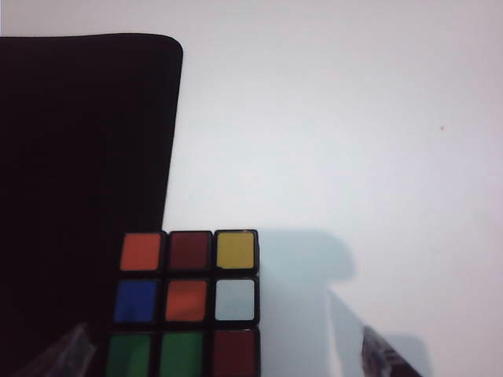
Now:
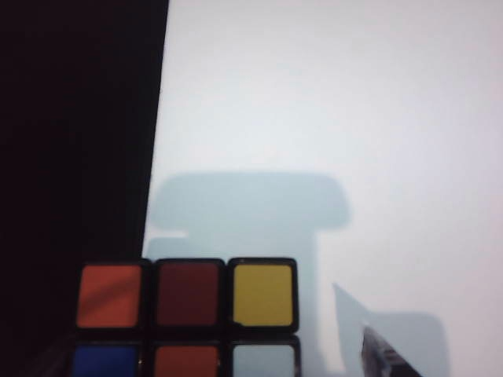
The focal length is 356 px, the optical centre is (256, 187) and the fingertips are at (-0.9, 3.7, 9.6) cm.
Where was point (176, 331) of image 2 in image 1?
[181, 272]
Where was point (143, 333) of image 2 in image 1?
[161, 274]
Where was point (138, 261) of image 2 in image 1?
[159, 232]
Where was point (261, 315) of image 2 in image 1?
[234, 262]
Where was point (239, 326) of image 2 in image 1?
[220, 269]
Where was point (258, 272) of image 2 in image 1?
[232, 237]
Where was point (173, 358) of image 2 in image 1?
[179, 288]
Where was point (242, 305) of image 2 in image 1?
[222, 255]
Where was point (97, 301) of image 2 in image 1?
[133, 255]
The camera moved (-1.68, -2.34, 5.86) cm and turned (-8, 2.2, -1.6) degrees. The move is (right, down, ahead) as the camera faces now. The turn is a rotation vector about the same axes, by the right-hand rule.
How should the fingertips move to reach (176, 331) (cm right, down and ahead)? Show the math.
Match in image 1: (181, 272)
Lens distortion: small
With the camera's turn undone = (181, 272) rotated by (8, -2.2, 1.6) degrees = (167, 219)
Disparity in y = 219 - 331 = -112 px
Pixels from centre = 219 - 187 = 32 px
Depth = (focal length * move down - pixels from centre * move ahead) / disparity = (356 * (-2.34) - 32 * 5.86) / (-112) = (-833.04 - 187.52) / (-112) = -1020.56 / (-112) = 9.1 cm
Right of the camera = (x - centre x) * depth / focal length = (176 - 256) * 9.1 / 356 = -2.0 cm
Down from the camera = (y - centre y) * depth / focal length = (331 - 187) * 9.1 / 356 = 3.7 cm
From the fingertips = (right, down, depth) - fingertips = (-2.0, 3.7, 9.1) - (-0.9, 3.7, 9.6) = (-1.1, 0.0, -0.5) cm
Would closing now pinch that exact spot? yes
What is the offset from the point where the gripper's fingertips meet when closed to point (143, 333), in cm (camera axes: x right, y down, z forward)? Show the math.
Match in image 1: (161, 274)
Lens distortion: small
With the camera's turn undone = (161, 274) rotated by (8, -2.2, 1.6) degrees = (147, 221)
Disparity in y = 221 - 333 = -112 px
Pixels from centre = 221 - 187 = 34 px
Depth = (focal length * move down - pixels from centre * move ahead) / disparity = (356 * (-2.34) - 34 * 5.86) / (-112) = (-833.04 - 199.24) / (-112) = -1032.28 / (-112) = 9.2 cm
Right of the camera = (x - centre x) * depth / focal length = (143 - 256) * 9.2 / 356 = -2.9 cm
Down from the camera = (y - centre y) * depth / focal length = (333 - 187) * 9.2 / 356 = 3.8 cm
From the fingertips = (right, down, depth) - fingertips = (-2.9, 3.8, 9.2) - (-0.9, 3.7, 9.6) = (-2.0, 0.1, -0.4) cm
Would closing now pinch that exact spot? yes
